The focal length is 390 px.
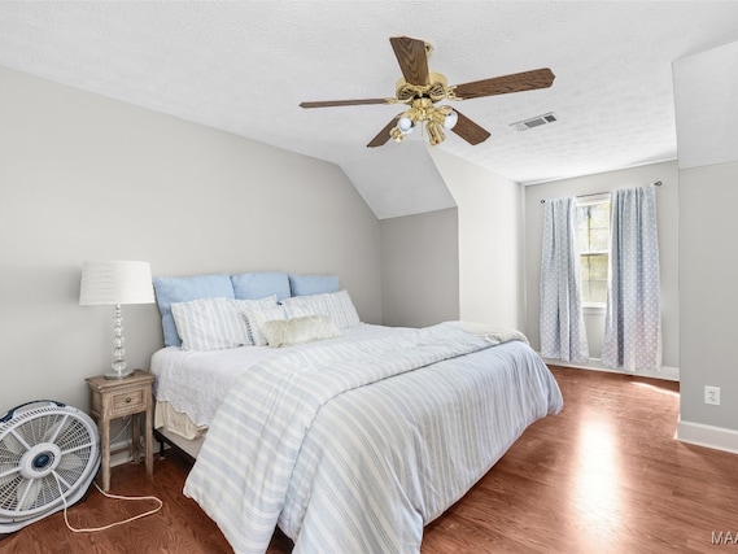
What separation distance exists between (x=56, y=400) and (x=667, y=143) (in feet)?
16.9

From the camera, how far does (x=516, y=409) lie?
234 centimetres

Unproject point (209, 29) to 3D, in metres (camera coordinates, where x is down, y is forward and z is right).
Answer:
(-1.20, 1.92, -0.77)

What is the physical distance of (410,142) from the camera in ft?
11.5

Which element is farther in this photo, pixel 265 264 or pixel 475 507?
pixel 265 264

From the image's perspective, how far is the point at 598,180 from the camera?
456 cm

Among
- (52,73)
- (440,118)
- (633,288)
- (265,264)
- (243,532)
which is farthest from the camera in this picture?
(633,288)

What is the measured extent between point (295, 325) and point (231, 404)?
987 mm

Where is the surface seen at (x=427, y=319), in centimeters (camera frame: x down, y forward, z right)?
(47, 423, 64)

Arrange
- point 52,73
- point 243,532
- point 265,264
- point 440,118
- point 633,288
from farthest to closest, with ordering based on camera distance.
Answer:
1. point 633,288
2. point 265,264
3. point 52,73
4. point 440,118
5. point 243,532

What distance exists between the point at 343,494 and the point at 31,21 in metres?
2.52

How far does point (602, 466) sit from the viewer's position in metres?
2.34

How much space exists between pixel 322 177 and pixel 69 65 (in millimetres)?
2146

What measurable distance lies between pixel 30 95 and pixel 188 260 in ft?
4.30

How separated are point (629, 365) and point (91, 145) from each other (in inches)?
210

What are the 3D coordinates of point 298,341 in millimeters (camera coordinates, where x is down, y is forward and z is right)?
(448, 2713, -480)

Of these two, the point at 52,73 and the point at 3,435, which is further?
the point at 52,73

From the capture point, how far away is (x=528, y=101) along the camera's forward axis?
2.67 metres

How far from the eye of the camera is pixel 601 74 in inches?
90.9

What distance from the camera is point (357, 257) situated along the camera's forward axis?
4.39 m

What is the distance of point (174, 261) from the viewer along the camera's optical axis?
2952 millimetres

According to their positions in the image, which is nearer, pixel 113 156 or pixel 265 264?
pixel 113 156

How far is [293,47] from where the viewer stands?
6.72ft
